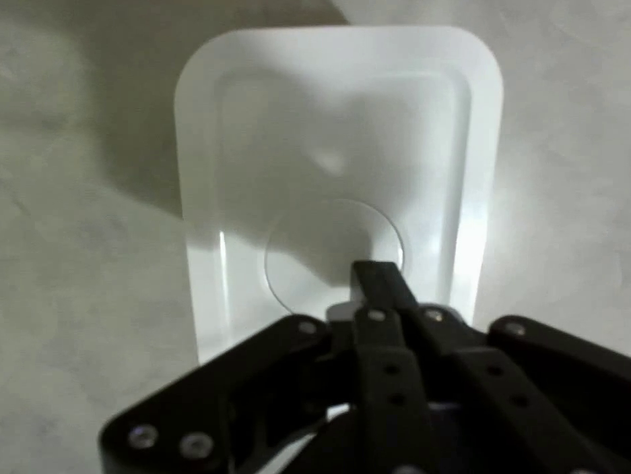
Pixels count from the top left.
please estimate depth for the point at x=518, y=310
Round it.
About 38cm
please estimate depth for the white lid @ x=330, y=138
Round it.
About 18cm
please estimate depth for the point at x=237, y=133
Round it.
About 18cm
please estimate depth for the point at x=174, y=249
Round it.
About 35cm
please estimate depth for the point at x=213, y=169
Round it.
About 18cm
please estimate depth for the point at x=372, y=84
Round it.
About 17cm
